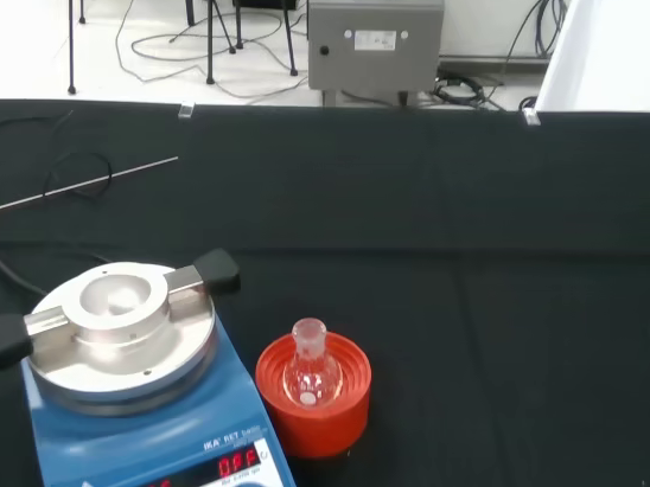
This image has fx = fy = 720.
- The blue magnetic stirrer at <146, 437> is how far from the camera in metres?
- 0.520 meters.
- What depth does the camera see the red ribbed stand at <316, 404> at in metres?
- 0.573 meters.
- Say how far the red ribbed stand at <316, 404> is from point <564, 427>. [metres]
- 0.214 meters.
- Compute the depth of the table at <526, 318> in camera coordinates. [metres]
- 0.715 meters.
